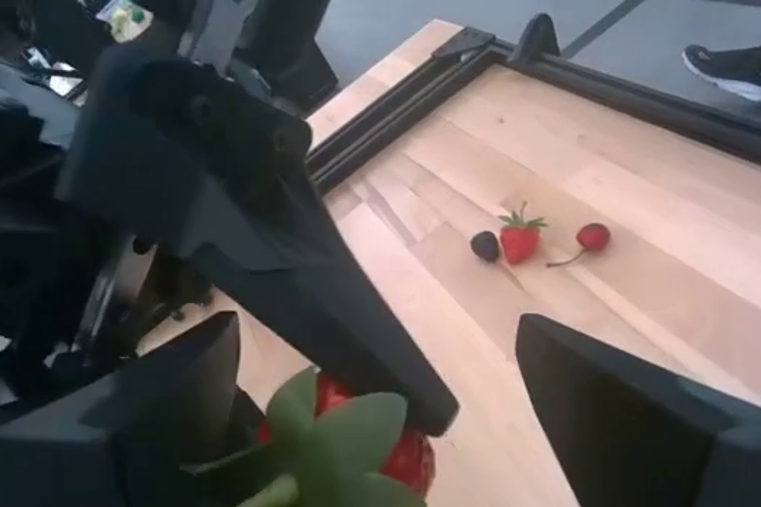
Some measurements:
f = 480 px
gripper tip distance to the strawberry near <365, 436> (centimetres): 4
